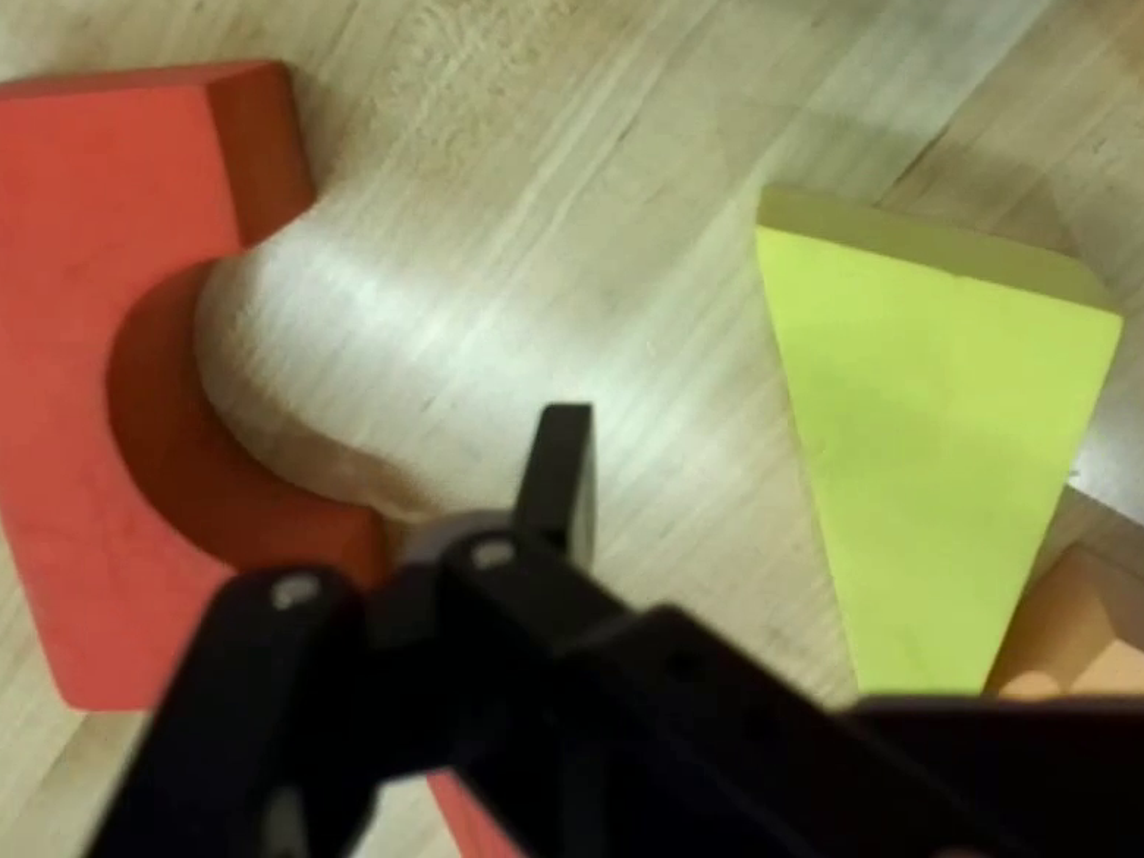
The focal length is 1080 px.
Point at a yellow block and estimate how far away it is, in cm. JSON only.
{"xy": [945, 327], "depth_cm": 21.0}
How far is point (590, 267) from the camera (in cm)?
25.7
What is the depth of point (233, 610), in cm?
10.2
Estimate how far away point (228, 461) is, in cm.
27.6
